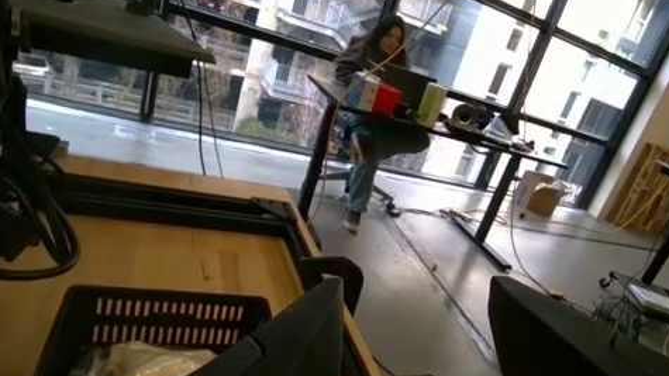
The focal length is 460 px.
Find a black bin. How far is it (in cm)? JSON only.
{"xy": [107, 314], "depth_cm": 36.4}
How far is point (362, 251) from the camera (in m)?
2.666
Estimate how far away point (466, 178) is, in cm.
440.5
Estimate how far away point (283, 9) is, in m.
3.287
